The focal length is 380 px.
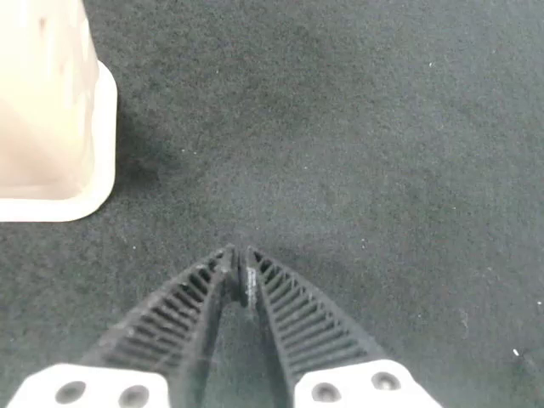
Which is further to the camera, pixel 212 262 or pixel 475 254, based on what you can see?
pixel 475 254

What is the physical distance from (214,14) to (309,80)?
6.1 centimetres

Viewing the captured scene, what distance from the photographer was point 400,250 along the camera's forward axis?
195mm

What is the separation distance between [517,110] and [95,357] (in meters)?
0.265

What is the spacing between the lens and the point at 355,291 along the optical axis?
18.3cm

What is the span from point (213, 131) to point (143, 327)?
0.113 metres

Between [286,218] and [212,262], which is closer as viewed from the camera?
[212,262]

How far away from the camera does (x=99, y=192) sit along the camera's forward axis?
0.528 feet

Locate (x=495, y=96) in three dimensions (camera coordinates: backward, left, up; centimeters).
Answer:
(-24.2, -13.5, 6.8)

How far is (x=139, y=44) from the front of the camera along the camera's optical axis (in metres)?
0.187

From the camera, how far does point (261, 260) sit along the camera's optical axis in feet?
0.413

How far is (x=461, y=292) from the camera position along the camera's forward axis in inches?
7.83

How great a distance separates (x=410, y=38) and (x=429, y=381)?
0.633 feet

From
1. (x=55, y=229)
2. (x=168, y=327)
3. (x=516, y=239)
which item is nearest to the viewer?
(x=168, y=327)

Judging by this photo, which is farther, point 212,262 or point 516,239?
point 516,239

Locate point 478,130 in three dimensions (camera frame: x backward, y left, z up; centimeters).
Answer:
(-23.1, -11.8, 4.4)

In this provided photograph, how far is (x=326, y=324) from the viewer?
0.314ft

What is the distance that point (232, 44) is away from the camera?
0.658 feet

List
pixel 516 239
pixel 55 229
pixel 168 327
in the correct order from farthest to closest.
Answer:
pixel 516 239 → pixel 55 229 → pixel 168 327

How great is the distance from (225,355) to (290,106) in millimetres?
124

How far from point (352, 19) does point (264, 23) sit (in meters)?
0.055

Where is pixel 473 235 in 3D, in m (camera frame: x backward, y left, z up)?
(-0.210, -0.105, -0.017)

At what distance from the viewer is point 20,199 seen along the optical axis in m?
0.150
